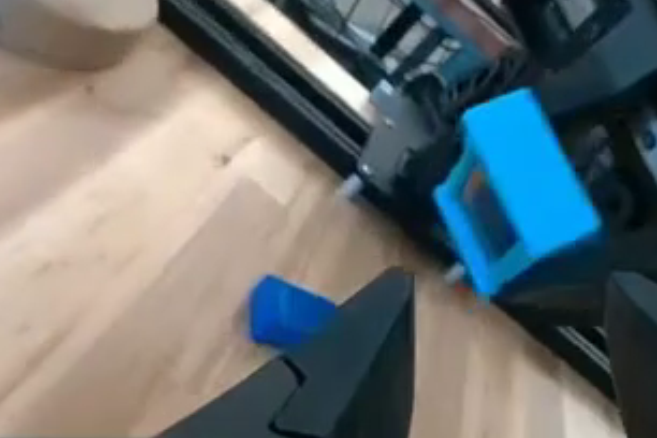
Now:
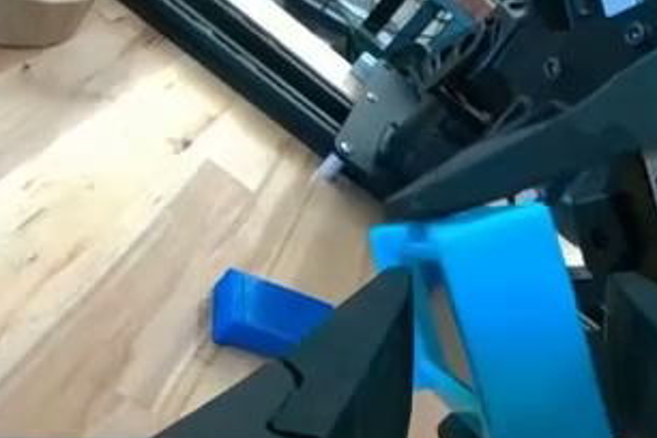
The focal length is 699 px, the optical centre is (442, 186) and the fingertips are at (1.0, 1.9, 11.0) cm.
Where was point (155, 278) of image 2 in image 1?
[201, 280]
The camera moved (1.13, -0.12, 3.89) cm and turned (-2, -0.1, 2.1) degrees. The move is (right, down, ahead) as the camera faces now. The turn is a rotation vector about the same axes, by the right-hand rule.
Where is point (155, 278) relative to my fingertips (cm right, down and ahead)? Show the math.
Same point in image 1: (201, 280)
Lens distortion: small
With the camera's turn undone = (201, 280) rotated by (2, 0.1, -2.1) degrees = (207, 264)
Disparity in x = 207 − 155 = 52 px
Pixels from centre = 207 − 442 = -235 px
Depth = (focal length × move right − pixels from centre × move ahead) ÷ disparity = (699 × 1.13 − (-235) × 3.89) ÷ 52 = (789.87 − (-914.15)) ÷ 52 = 1704.02 ÷ 52 = 32.8 cm
Right of the camera = (x − centre x) × depth ÷ focal length = (155 − 442) × 32.8 ÷ 699 = -13.5 cm
Down from the camera = (y − centre y) × depth ÷ focal length = (278 − 186) × 32.8 ÷ 699 = 4.3 cm
From the fingertips = (right, down, depth) − fingertips = (-13.5, 4.3, 32.8) − (1.0, 1.9, 11.0) = (-14.5, 2.4, 21.8) cm
Would the fingertips close on that exact spot? no
